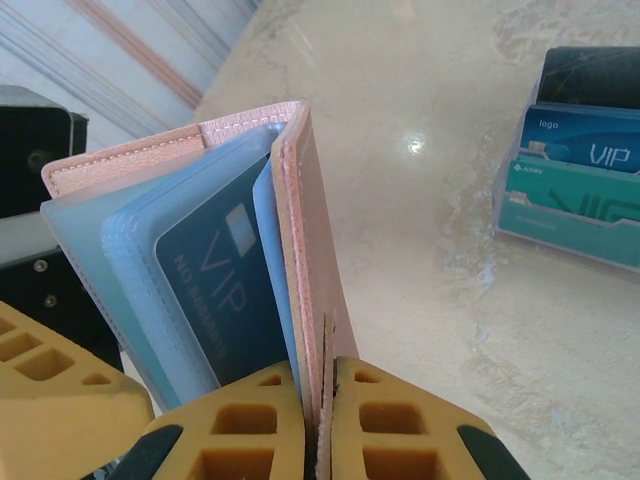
### What is the distance between the camera and the dark blue VIP credit card @ (x=215, y=301)?
A: 0.334m
B: 0.176m
C: 0.048m
D: 0.092m
D

### distance camera pixel (x=170, y=265)
A: 0.118m
B: 0.081m
B

### Order pixel (x=613, y=63) and pixel (x=406, y=112) by distance to the camera: which is closest?
A: pixel (x=613, y=63)
B: pixel (x=406, y=112)
A

### What's the z-distance of pixel (x=58, y=305) from the camera?
A: 0.336m
B: 0.703m
C: 0.161m
C

### how far between pixel (x=58, y=305) and the dark blue VIP credit card @ (x=215, y=301)
A: 0.108m
B: 0.068m
A

### Distance of pixel (x=336, y=367) from the lens?
A: 0.044m
B: 0.086m
B

### i need the depth for pixel (x=196, y=51)
A: 1.884m
B: 0.696m
C: 1.145m
B

